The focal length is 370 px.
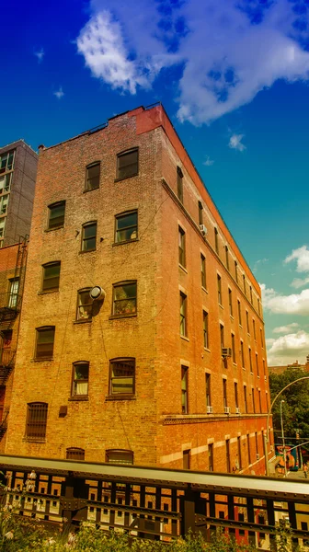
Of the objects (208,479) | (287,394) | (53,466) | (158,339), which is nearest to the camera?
(208,479)

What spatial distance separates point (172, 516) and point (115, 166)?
16.8 meters

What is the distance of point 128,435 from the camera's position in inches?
568

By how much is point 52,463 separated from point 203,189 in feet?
72.4

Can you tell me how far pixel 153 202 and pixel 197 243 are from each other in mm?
5780

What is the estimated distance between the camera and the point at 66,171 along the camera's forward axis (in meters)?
21.5

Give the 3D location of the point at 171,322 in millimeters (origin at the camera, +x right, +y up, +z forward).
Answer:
(753, -2055, 16516)

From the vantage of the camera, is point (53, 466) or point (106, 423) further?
point (106, 423)

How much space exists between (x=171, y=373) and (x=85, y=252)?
24.6 ft

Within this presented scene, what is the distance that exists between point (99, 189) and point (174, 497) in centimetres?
1623

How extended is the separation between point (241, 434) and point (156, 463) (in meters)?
15.0

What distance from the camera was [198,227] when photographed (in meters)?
22.7

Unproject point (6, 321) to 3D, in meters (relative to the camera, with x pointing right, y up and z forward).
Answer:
(-8.83, -2.72, 22.34)

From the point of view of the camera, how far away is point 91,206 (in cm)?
1961

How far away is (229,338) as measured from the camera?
27.5 m

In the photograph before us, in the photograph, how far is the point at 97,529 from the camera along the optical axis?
18.7 ft

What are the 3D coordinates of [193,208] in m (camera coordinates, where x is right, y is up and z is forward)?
(2.38, 4.11, 22.72)

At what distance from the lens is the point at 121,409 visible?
15.0 metres

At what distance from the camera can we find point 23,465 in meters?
6.74

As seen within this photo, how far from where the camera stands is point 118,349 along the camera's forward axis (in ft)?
52.4

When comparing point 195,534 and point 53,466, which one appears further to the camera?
point 53,466

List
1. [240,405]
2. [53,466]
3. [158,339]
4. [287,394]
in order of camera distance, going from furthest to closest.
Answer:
[287,394] > [240,405] > [158,339] > [53,466]

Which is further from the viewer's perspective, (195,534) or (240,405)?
(240,405)
